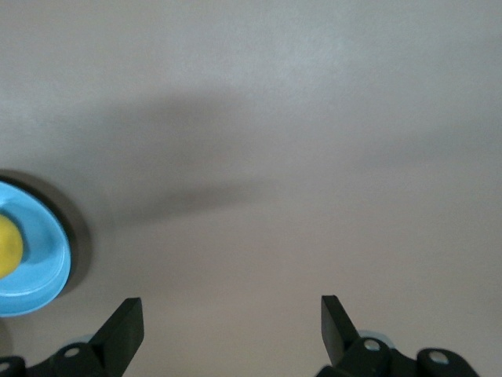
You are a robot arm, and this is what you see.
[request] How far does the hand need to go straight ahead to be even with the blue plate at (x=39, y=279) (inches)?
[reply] 9.8
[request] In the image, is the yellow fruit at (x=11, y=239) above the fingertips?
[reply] yes
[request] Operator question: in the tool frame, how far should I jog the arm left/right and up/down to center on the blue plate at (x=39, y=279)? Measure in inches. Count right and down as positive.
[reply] -11.2, 3.7
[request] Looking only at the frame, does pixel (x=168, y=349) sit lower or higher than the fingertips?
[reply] lower
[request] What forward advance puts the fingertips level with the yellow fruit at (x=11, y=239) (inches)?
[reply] 8.0
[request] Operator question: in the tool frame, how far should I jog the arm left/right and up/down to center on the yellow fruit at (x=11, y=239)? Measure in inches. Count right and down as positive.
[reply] -11.1, 1.0
